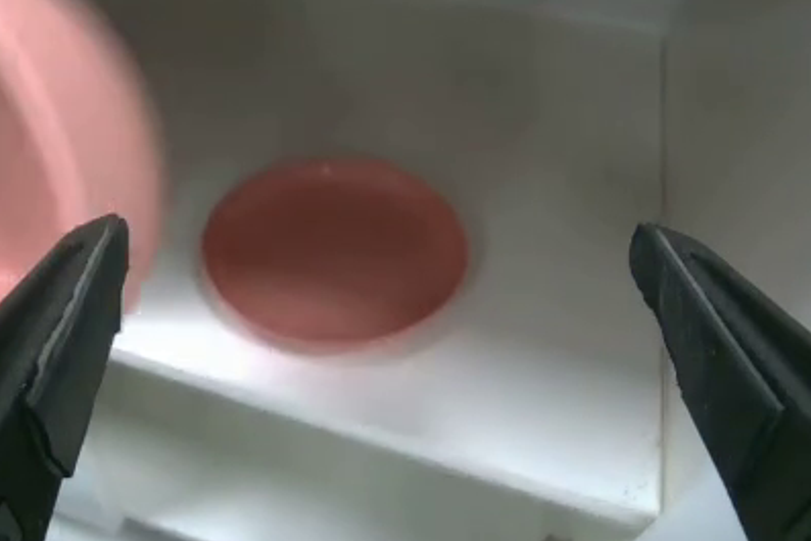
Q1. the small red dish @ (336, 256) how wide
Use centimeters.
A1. 17.5 cm

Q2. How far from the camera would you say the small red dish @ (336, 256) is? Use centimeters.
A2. 46.8 cm

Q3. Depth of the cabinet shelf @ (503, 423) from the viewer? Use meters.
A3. 0.388 m

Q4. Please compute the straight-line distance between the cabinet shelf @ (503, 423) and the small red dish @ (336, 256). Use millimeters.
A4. 159 mm

